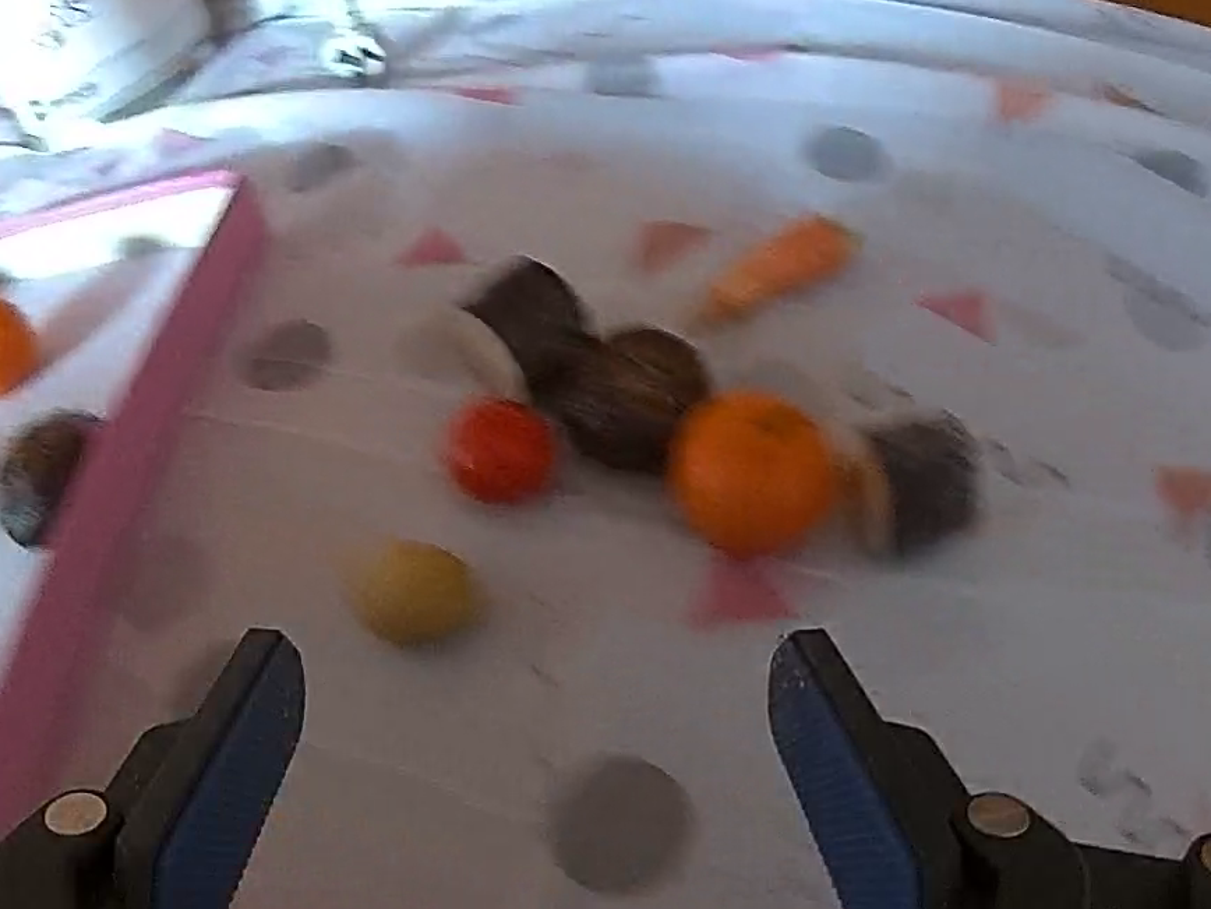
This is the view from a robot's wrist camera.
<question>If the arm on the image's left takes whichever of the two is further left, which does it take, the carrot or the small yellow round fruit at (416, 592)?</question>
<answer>the small yellow round fruit</answer>
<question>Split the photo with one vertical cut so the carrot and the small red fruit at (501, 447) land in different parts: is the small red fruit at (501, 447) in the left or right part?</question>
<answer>left</answer>
